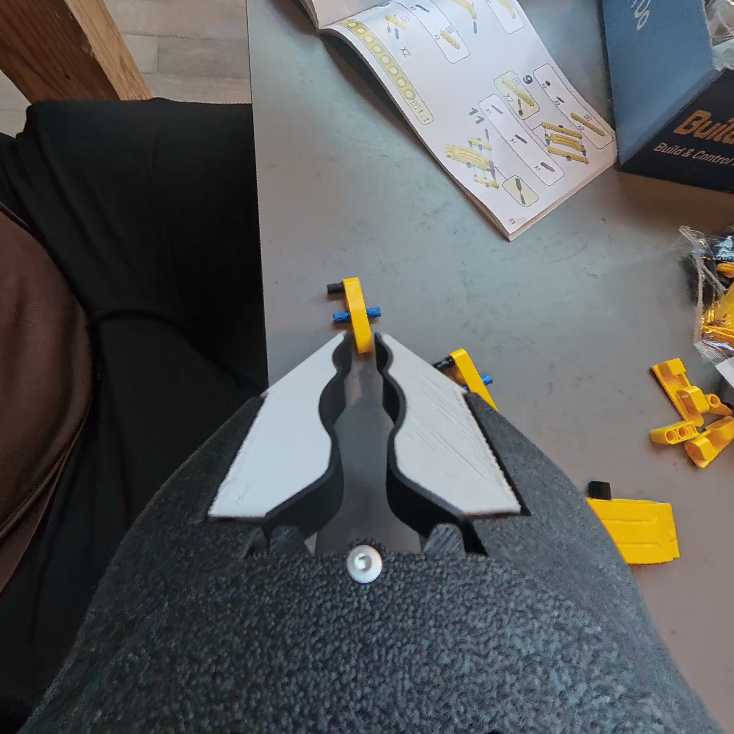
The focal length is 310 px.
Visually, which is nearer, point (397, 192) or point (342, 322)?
point (342, 322)

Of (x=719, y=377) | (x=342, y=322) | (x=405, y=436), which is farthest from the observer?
(x=719, y=377)

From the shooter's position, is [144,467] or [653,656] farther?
[144,467]

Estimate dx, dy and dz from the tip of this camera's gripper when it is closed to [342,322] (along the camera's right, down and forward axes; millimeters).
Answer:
(-12, -9, 2)

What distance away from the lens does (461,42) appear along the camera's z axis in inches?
7.84

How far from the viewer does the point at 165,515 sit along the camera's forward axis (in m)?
0.062

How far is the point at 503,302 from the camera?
0.173m

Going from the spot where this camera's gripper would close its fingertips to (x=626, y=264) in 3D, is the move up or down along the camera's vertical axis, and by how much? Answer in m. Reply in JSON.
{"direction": "up", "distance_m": 0.049}

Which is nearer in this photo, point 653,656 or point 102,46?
point 653,656

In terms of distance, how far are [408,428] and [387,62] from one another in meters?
0.225

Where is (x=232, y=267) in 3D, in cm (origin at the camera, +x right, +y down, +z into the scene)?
(-12.8, -9.5, 29.4)

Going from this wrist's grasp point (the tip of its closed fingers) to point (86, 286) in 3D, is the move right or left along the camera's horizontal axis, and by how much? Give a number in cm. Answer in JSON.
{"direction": "left", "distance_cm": 21.0}

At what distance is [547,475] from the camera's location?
72mm

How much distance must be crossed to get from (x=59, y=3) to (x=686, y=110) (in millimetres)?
936

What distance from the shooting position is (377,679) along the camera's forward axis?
40 mm

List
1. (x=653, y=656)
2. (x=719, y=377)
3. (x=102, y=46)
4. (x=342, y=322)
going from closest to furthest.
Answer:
(x=653, y=656)
(x=342, y=322)
(x=719, y=377)
(x=102, y=46)

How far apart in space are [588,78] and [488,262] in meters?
0.180

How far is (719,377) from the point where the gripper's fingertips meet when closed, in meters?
0.208

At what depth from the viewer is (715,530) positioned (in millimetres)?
158

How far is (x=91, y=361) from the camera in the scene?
8.84 inches

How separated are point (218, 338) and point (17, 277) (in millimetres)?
136

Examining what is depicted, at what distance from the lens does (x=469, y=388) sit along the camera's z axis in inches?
5.92

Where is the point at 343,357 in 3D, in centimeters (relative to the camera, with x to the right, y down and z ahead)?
(-0.9, -0.4, 12.2)

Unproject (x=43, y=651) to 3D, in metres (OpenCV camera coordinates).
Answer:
(-0.183, 0.160, 0.174)

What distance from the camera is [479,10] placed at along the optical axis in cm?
20.4

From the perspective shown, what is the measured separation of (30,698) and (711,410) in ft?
1.351

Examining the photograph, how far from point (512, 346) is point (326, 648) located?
159 mm
